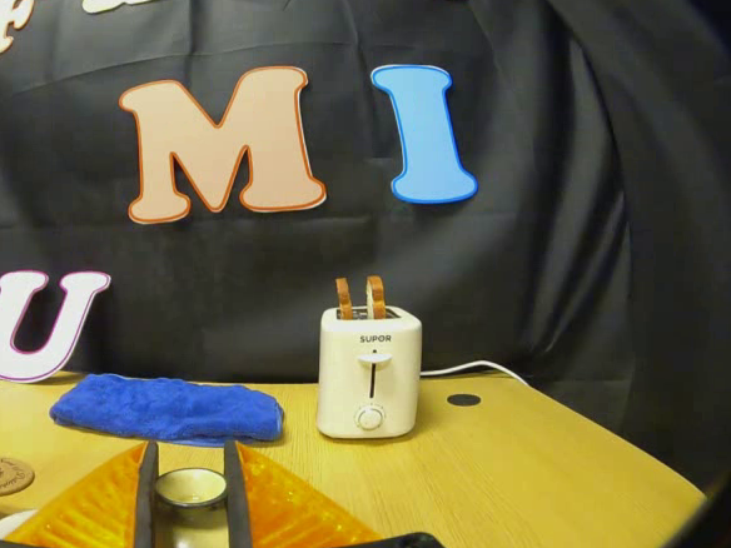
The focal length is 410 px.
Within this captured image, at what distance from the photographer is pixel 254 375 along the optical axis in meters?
0.731

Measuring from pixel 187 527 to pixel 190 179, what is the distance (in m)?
0.715

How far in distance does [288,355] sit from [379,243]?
0.947ft

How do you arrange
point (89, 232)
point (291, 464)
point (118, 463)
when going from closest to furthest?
point (118, 463), point (291, 464), point (89, 232)

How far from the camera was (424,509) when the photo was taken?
12.78 inches

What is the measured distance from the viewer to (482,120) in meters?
0.747

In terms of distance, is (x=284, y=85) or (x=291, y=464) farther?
(x=284, y=85)

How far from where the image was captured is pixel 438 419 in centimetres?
55.4

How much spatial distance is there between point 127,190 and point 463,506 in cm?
80.3

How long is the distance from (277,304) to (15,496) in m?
0.564

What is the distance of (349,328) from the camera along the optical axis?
1.560ft

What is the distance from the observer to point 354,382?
0.470 meters

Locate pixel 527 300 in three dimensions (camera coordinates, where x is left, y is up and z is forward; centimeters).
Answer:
(-33.1, -5.7, 75.9)

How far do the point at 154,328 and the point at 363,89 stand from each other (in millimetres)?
685

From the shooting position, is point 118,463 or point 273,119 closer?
point 118,463

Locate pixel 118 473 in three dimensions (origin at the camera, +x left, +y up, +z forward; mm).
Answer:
(71, -75, 95)

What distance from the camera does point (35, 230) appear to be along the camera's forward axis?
641mm

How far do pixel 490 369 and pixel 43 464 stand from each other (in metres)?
0.764

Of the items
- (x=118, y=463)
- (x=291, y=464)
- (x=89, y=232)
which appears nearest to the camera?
(x=118, y=463)

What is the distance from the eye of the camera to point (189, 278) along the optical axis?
0.698 m

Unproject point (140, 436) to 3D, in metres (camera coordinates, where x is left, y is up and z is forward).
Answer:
(0.271, -0.248, 0.423)

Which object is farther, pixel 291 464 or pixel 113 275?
pixel 113 275

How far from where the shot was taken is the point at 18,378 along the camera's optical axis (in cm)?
52.4
